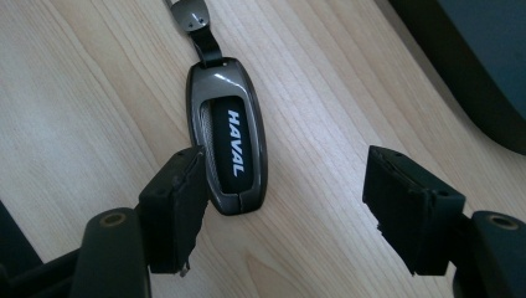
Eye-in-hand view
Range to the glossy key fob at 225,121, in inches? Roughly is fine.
6 inches

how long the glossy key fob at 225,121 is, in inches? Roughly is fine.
3 inches

